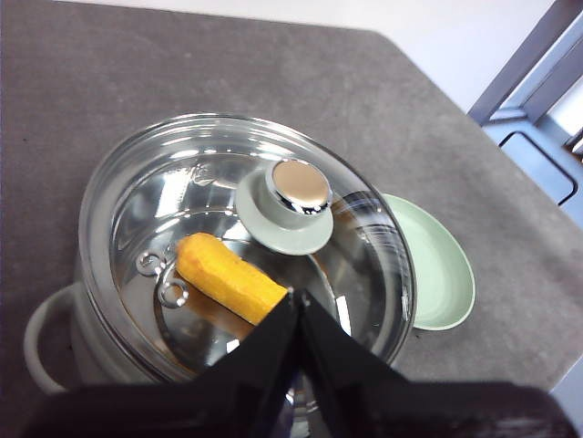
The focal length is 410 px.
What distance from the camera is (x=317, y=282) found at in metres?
0.398

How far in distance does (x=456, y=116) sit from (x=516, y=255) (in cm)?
38.3

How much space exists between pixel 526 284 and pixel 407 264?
386 millimetres

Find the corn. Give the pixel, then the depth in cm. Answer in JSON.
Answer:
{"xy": [229, 276], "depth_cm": 32.9}

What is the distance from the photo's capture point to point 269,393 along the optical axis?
80 millimetres

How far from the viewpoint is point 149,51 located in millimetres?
630

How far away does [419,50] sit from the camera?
4.136ft

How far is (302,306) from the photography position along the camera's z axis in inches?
4.61

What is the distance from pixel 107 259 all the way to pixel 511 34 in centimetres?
166.8

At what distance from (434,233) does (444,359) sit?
0.183 metres

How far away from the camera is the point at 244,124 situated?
14.34 inches

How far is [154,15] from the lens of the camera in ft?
2.310

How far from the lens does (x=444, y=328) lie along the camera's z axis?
463 millimetres

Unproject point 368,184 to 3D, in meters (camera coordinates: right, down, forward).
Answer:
(0.064, -0.032, 0.377)

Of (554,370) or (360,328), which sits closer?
(360,328)

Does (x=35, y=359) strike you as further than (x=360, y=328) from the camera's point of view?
No

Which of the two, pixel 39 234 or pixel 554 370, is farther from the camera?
pixel 554 370

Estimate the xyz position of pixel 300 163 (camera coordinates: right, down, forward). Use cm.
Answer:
(0.1, -3.7, 27.3)
